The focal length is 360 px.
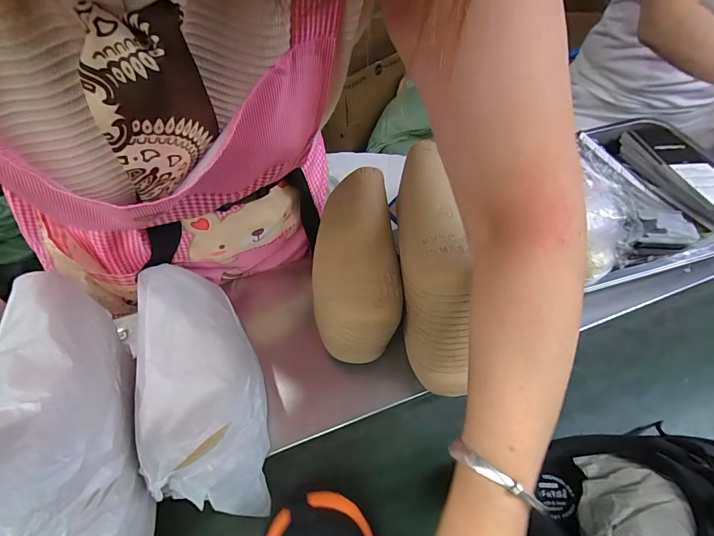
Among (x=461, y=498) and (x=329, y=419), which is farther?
(x=329, y=419)

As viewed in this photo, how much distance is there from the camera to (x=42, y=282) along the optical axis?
1.073 feet

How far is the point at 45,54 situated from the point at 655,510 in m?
0.448

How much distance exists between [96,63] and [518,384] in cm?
25.0

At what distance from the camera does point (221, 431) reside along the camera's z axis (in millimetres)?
326

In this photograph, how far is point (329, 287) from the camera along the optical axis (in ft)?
1.281

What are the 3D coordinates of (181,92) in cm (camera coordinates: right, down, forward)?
(-8.6, -8.6, 17.9)

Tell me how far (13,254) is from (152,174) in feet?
3.292

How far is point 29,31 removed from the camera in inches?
6.03

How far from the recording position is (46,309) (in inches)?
12.18

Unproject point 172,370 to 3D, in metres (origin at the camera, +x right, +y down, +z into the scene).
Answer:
(-0.170, 0.094, 0.335)

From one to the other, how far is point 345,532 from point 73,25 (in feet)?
1.389

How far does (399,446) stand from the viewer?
0.406 metres

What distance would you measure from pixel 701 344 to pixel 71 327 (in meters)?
0.684

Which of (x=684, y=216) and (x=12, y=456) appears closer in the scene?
(x=12, y=456)

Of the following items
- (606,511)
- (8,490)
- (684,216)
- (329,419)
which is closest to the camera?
(8,490)

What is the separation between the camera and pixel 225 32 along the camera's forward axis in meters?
0.186

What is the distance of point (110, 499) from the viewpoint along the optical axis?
28.9 centimetres

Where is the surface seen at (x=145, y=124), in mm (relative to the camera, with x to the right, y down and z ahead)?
(-103, -70, 177)

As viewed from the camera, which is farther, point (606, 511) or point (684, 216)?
point (684, 216)

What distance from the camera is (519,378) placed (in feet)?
0.642

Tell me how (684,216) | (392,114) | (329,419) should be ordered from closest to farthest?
(329,419)
(684,216)
(392,114)

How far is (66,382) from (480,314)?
310 millimetres
